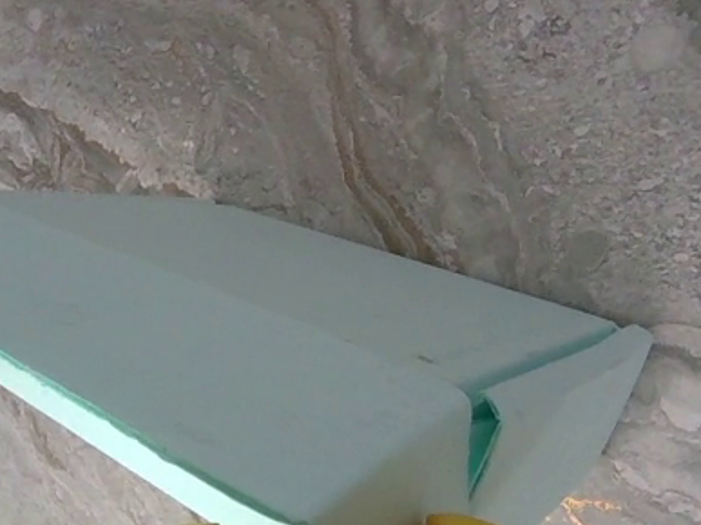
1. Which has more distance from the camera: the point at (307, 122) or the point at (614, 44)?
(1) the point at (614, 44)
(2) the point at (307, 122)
2
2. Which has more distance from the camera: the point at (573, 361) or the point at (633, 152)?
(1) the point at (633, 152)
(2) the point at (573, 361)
1
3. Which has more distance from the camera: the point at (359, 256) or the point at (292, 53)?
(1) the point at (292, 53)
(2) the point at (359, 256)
1
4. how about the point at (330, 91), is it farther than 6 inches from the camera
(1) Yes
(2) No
1
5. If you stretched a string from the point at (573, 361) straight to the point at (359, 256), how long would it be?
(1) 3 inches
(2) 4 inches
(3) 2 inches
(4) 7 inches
1
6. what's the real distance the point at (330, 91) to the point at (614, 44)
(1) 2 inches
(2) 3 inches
2
